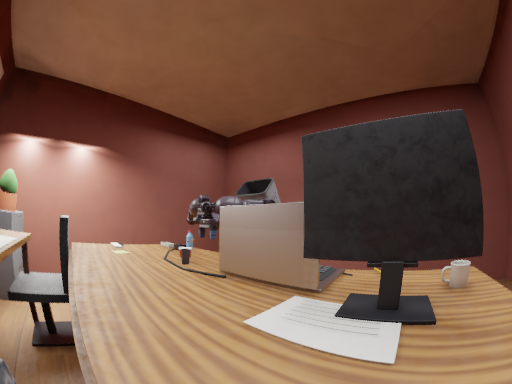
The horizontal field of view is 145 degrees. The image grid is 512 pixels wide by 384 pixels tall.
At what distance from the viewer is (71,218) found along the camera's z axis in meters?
2.048

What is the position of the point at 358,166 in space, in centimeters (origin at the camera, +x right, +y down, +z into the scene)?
(27.7, -6.9, 49.8)

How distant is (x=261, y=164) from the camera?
13.226 ft

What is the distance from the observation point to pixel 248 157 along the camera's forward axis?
14.036 ft

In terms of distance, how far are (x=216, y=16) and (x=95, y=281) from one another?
2352 mm

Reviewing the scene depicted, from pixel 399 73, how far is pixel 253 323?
329.1 centimetres

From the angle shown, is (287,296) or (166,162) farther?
(166,162)

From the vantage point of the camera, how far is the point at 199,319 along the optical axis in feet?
1.352

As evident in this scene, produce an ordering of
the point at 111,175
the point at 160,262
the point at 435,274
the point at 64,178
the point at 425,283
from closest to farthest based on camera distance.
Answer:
the point at 425,283 → the point at 435,274 → the point at 160,262 → the point at 64,178 → the point at 111,175

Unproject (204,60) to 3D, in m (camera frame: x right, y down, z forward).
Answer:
(-0.669, -1.709, 2.193)

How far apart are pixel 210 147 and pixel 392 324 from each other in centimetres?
441.1

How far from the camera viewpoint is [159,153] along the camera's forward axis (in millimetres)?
3344

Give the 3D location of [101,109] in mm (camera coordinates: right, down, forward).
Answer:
(-2523, -1347, 2443)

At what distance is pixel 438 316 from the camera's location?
0.277 metres

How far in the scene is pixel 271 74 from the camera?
98.83 inches

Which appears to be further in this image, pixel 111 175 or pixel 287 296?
pixel 111 175

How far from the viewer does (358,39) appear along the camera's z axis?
5.443 ft

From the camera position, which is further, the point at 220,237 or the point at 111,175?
the point at 111,175

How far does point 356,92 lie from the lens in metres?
2.705

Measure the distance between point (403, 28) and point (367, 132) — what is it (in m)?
2.252

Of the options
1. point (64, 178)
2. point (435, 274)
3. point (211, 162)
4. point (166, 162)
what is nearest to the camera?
point (435, 274)

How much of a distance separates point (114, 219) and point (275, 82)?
10.603 feet

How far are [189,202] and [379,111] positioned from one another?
3776 mm
